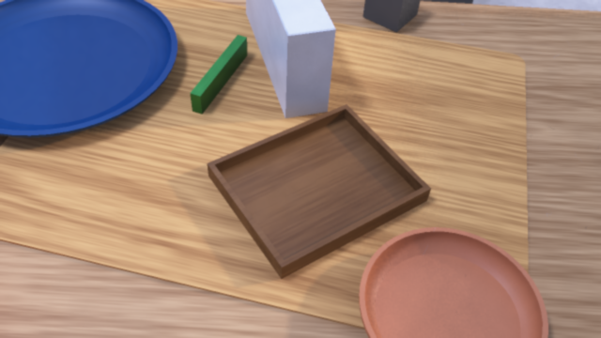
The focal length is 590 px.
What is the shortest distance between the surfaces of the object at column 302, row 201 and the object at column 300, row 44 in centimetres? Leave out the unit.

1.1

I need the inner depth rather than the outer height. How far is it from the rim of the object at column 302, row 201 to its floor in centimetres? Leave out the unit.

0.9

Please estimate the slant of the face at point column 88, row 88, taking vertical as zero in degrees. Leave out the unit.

90

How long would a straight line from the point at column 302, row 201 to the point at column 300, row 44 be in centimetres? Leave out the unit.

10.4

